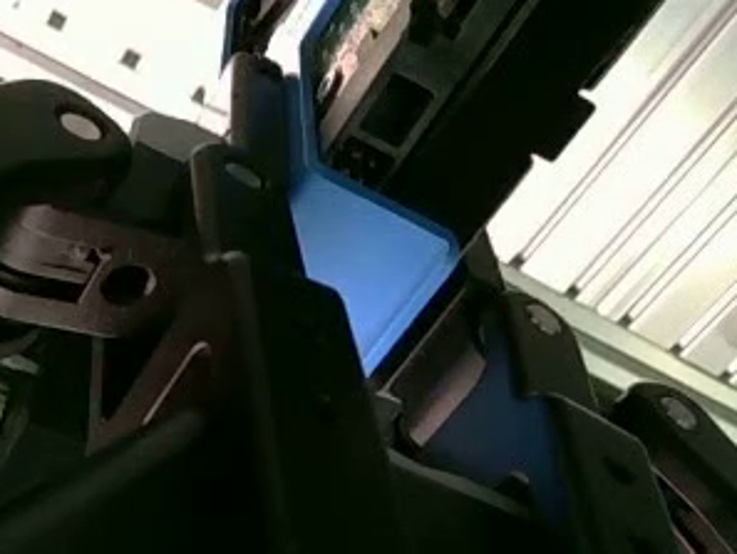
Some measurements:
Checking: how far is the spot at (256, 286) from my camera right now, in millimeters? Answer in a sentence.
In this image, the depth of the spot at (256, 286) is roughly 96 mm.

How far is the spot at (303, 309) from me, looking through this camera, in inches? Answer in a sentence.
From the lens, the spot at (303, 309) is about 3.8 in away.

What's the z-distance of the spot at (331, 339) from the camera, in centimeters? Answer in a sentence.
The distance between the lens and the spot at (331, 339) is 9.5 cm.

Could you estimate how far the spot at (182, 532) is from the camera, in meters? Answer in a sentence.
The distance between the lens and the spot at (182, 532) is 0.074 m.

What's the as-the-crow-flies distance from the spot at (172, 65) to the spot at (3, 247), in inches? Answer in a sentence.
The spot at (3, 247) lies at a distance from the spot at (172, 65) of about 15.4 in.

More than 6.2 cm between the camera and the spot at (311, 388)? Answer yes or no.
Yes

